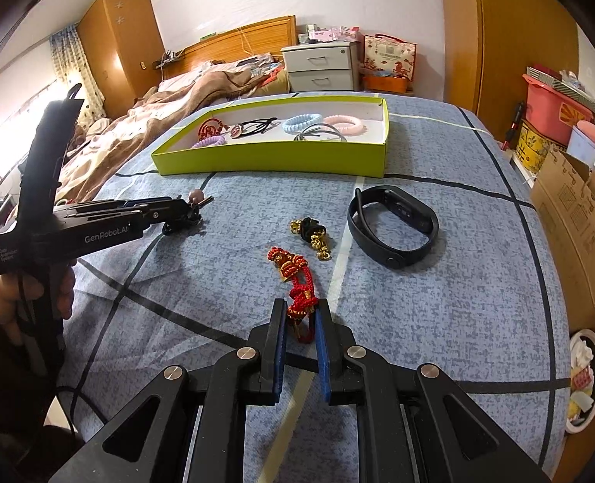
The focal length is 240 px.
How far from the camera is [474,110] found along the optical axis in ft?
2.27

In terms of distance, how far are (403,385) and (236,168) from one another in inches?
9.05

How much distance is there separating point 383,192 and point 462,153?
145 millimetres

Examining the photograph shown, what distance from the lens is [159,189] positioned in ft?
0.81

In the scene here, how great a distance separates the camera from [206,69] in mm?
1416

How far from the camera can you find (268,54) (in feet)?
4.29

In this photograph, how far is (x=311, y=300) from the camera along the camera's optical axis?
110 mm

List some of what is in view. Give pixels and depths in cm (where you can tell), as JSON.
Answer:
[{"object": "black wristband", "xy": [392, 226], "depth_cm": 15.7}, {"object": "red-and-gold cord bracelet", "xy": [292, 265]}, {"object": "black-and-gold charm", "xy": [314, 234], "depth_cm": 15.2}]

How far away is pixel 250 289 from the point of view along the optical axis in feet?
0.46

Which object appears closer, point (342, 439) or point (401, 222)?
point (342, 439)

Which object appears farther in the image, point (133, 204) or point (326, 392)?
point (133, 204)

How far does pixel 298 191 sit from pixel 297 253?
0.212 ft

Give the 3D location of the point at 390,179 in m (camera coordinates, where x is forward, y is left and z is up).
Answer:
(0.189, -0.079, 0.053)

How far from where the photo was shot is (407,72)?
1.13 metres

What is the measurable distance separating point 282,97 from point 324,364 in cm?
47.2

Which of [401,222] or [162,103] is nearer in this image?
[401,222]

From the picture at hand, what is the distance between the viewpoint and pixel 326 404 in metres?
0.09

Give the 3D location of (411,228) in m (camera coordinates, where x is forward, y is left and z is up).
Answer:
(0.153, -0.080, 0.009)
